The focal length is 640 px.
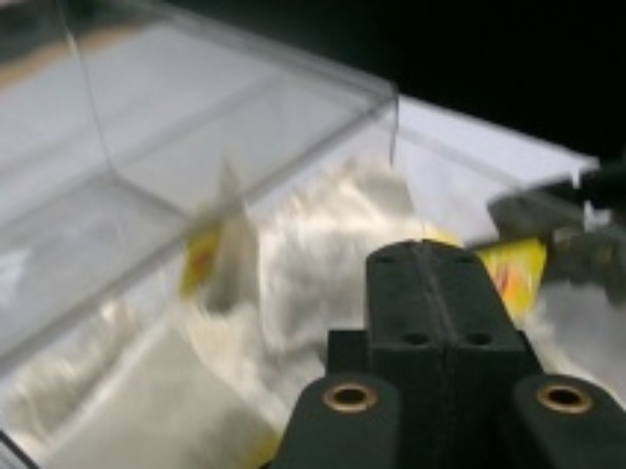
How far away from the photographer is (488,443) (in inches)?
3.43

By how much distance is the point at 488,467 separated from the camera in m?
0.088

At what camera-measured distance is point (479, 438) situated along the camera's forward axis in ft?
0.286

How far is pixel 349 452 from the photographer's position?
66 mm

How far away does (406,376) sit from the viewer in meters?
0.087

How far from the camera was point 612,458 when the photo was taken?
64 millimetres

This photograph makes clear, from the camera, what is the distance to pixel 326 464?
2.54 inches

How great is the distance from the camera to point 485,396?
8.7 cm
